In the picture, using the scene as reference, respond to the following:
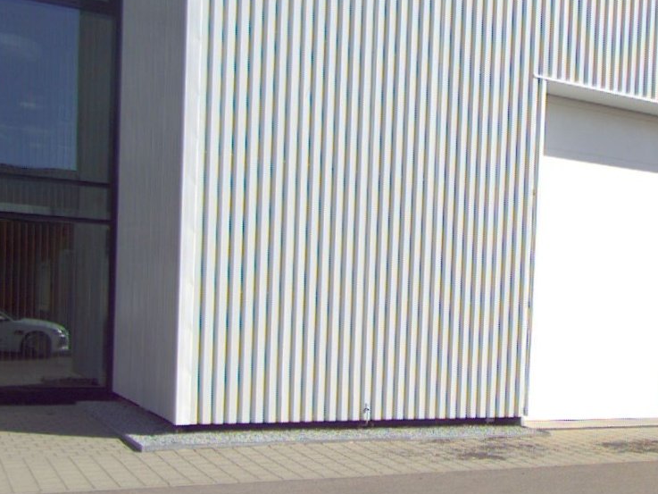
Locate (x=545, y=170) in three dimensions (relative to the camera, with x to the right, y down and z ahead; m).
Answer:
(3.04, -1.04, 12.31)

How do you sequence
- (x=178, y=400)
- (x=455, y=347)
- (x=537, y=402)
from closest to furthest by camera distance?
(x=178, y=400) → (x=455, y=347) → (x=537, y=402)

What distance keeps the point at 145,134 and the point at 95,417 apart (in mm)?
3341

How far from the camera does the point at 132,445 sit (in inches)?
342

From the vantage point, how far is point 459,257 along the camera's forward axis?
1093 cm

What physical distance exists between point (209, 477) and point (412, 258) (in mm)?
4259

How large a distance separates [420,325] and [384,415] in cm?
114

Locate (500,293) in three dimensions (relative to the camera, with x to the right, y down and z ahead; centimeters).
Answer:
(220, 56, 1113)

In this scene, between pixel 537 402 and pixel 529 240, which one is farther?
pixel 537 402

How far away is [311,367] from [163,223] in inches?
89.0

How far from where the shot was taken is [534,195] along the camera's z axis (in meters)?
12.1

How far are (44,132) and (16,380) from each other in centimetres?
332

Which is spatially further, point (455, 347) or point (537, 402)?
point (537, 402)

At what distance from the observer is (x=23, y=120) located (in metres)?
12.7

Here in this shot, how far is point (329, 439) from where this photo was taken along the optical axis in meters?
9.37

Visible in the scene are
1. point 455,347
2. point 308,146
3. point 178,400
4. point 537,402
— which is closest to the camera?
point 178,400

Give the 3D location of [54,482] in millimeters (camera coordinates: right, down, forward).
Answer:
(-2148, 1784, 6959)

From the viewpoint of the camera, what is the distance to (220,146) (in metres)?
9.74

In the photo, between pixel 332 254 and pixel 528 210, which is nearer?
pixel 332 254

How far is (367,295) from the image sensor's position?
10.4 meters

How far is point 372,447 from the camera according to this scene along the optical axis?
29.5 feet

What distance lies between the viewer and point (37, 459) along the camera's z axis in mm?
7793

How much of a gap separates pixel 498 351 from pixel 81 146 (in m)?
8.35
